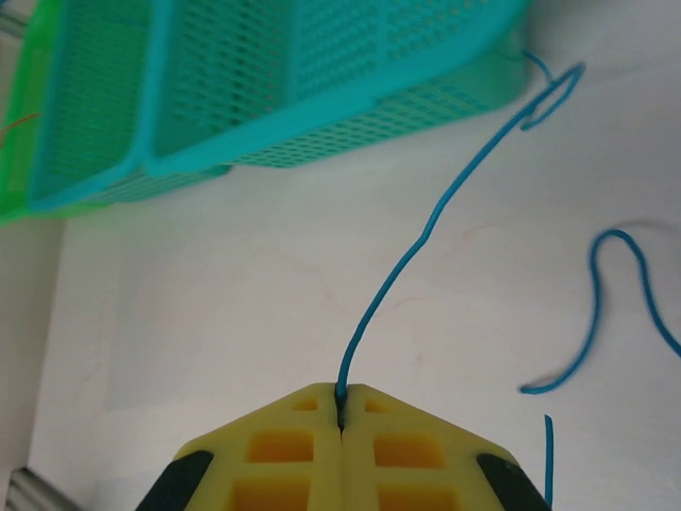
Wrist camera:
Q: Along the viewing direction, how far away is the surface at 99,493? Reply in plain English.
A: Close to 0.466m.
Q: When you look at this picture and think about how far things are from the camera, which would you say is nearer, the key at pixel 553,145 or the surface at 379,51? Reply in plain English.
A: This image doesn't seem to have a key in it.
